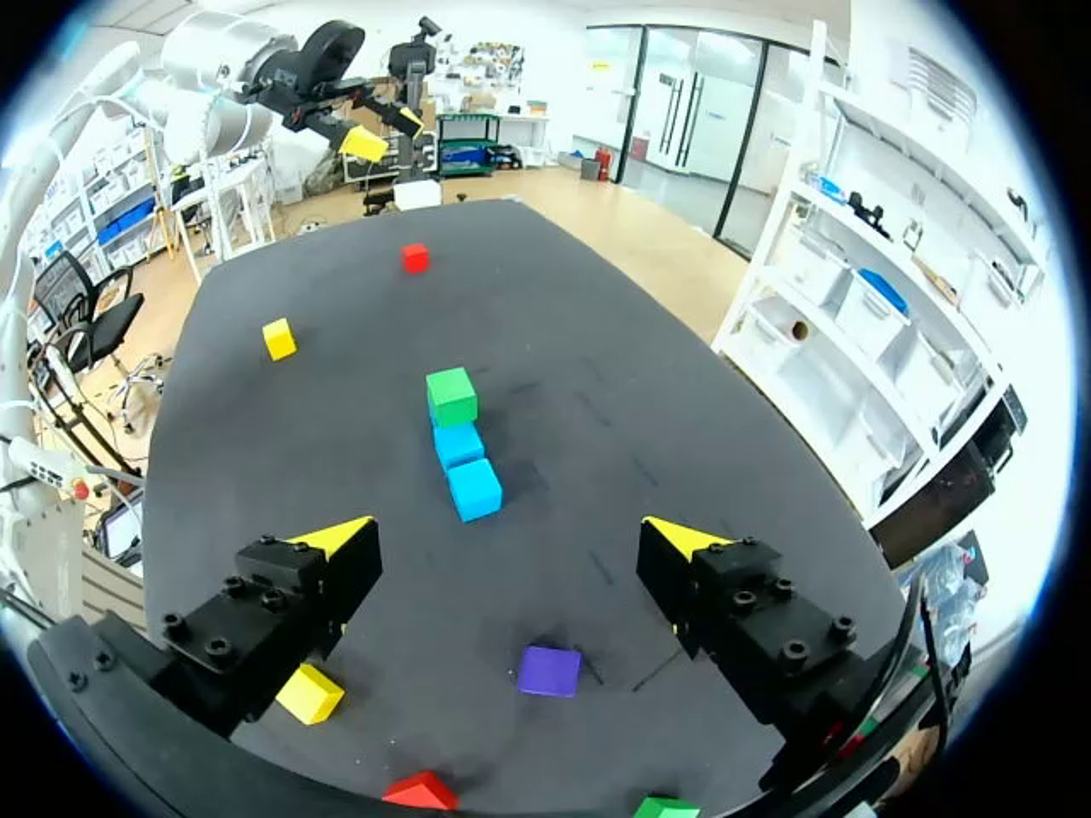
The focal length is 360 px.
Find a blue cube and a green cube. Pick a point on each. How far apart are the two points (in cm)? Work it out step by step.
Blue cube: at (474, 486), depth ≈ 23.6 cm
Green cube: at (452, 399), depth ≈ 24.9 cm
Gap across the image ≈ 6.1 cm
Depth gap = 24.9 − 23.6 = 1.3 cm
Straight-line distance = √(gap across the image² + depth gap²) = √(6.1² + 1.3²) = 6.2 cm
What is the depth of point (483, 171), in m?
3.407
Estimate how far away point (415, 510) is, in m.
0.249
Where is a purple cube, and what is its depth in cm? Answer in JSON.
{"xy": [548, 672], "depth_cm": 15.7}
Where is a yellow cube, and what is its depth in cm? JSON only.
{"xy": [278, 333], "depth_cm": 32.1}
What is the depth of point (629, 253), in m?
2.313
